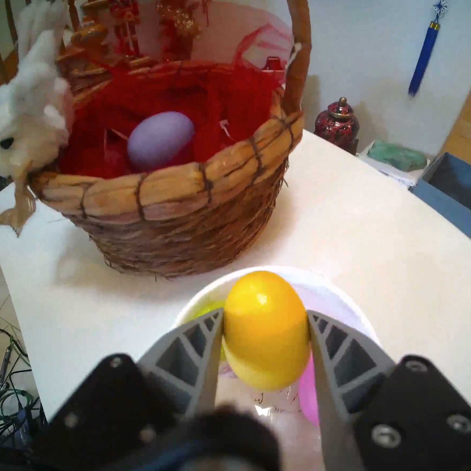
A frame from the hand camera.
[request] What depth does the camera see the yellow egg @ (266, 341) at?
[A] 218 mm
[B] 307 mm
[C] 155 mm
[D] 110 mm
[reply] [D]
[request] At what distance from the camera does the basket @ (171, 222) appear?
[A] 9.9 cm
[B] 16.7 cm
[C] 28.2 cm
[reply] [B]
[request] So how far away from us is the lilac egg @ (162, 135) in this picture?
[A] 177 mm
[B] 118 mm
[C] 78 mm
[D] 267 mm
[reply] [A]
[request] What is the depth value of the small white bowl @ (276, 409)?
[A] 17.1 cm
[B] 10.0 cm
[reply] [A]
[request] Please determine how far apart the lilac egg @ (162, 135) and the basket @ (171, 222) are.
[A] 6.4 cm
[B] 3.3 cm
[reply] [A]
